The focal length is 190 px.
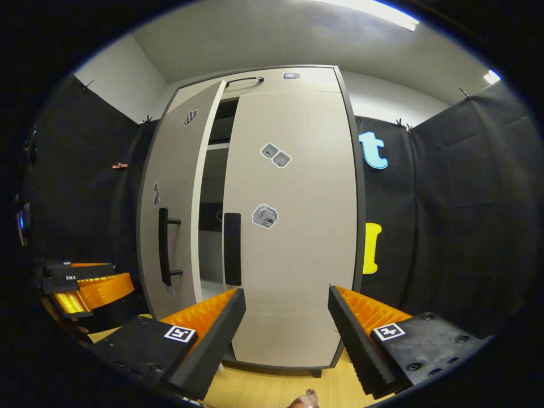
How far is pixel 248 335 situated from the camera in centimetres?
27.6

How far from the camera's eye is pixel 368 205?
0.973m

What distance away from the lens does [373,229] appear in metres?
0.952

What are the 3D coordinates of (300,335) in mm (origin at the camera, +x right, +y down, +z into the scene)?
(50, 295, 265)

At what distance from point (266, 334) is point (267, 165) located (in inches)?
14.52

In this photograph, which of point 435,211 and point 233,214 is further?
point 435,211

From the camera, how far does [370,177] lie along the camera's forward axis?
3.256 ft

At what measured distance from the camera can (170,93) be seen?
4.208 ft

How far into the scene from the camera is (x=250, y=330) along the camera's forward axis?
0.277 m

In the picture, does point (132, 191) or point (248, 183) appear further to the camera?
point (132, 191)

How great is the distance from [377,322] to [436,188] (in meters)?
1.202

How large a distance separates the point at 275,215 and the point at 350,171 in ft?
0.530

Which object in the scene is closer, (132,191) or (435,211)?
(435,211)

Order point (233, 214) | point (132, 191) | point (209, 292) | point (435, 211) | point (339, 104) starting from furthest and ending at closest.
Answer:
1. point (132, 191)
2. point (435, 211)
3. point (209, 292)
4. point (339, 104)
5. point (233, 214)

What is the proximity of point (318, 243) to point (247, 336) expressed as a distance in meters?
0.271

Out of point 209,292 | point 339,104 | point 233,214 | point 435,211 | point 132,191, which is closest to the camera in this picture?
point 233,214

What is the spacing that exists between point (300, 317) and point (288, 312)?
0.085 feet

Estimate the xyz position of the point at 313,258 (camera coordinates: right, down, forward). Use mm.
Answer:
(68, 102, 282)

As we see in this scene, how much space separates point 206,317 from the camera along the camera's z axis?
8.9 centimetres

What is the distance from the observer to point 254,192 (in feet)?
0.979

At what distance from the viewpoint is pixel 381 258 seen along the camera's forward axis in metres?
0.921

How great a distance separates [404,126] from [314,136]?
1329 millimetres

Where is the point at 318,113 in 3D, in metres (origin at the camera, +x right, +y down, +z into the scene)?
(0.093, -0.216, 0.327)
